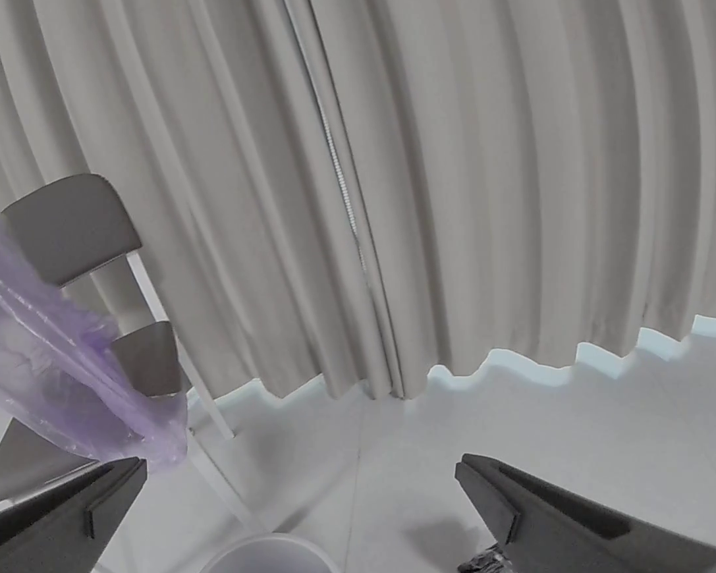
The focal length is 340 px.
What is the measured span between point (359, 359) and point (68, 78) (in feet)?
3.58

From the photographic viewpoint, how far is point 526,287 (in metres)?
0.82

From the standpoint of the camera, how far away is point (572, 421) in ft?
2.37

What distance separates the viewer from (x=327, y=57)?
549mm

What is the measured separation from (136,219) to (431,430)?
94.1 centimetres

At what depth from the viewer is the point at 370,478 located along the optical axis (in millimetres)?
721

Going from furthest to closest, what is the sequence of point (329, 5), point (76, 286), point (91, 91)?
point (76, 286), point (91, 91), point (329, 5)

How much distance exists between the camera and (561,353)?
818mm

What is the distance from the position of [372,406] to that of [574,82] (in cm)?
88.4

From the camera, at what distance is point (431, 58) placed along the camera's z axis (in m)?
0.57

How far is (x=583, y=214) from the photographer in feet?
2.13

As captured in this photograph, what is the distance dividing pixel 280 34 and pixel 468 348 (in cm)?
82.4

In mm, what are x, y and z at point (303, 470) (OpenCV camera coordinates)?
(-122, 454, 768)

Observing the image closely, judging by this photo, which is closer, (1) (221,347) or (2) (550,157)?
(2) (550,157)

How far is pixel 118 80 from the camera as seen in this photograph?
0.65 metres

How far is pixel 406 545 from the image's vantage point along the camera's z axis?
22.29 inches

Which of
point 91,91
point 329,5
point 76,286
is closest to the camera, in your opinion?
point 329,5

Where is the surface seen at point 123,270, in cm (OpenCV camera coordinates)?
(-70.2, -5.2, 87.3)

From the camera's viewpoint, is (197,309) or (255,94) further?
(197,309)

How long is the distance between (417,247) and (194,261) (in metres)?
0.61

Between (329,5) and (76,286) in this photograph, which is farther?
(76,286)

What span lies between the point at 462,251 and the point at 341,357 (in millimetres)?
420

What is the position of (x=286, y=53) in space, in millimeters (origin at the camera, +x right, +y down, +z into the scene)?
(-118, -437, 551)
